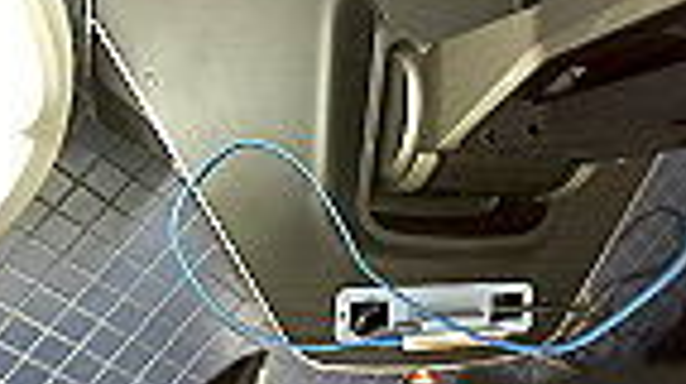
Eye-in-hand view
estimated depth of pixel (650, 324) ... 1.04 meters
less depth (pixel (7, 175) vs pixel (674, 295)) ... Pixel (7, 175)
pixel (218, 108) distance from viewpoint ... 0.35 meters
